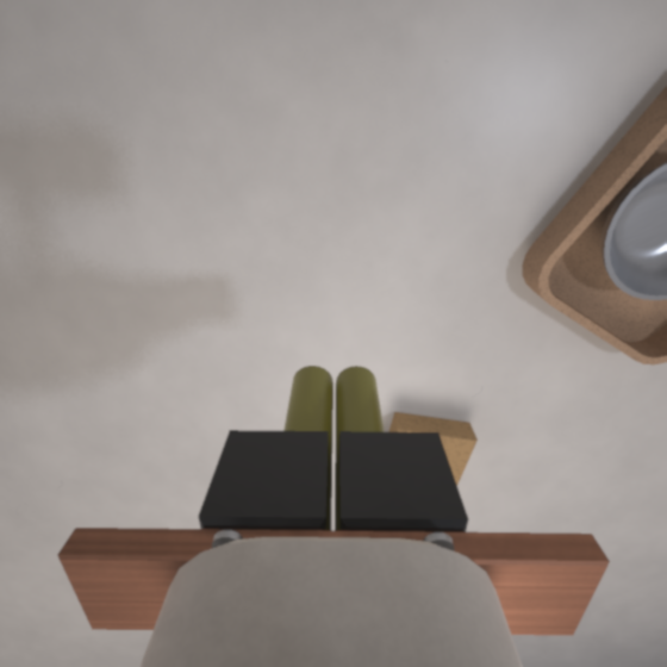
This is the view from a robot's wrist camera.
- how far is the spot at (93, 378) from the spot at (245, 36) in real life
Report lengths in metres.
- Close to 0.263 metres.
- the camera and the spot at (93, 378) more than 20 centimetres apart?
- yes
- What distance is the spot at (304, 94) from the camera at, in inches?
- That's 8.7 inches.
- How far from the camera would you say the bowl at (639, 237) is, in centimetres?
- Close to 24.9 centimetres.
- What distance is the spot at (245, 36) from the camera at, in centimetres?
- It's roughly 21.0 centimetres from the lens.
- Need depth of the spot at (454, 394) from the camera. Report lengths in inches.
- 12.5 inches.
